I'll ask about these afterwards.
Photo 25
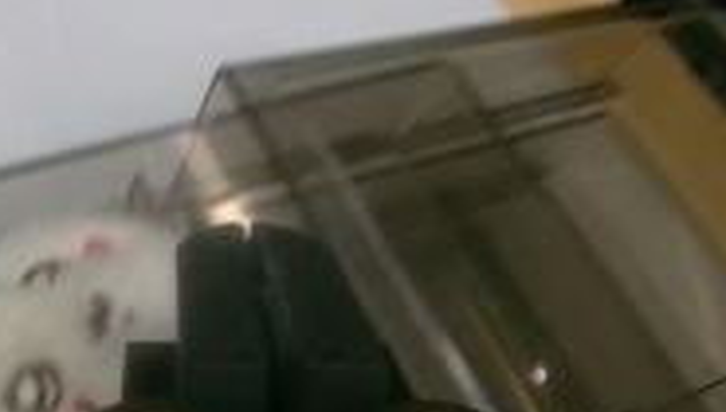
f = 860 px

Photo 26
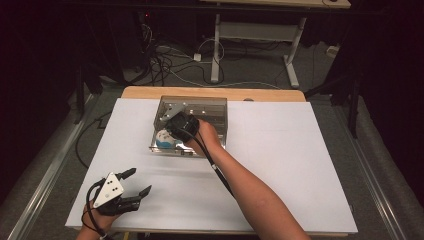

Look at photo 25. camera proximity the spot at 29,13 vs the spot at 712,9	spot at 712,9
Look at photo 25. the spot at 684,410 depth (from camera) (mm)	233
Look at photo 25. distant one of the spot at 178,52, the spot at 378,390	spot at 178,52
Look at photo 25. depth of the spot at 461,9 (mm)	367
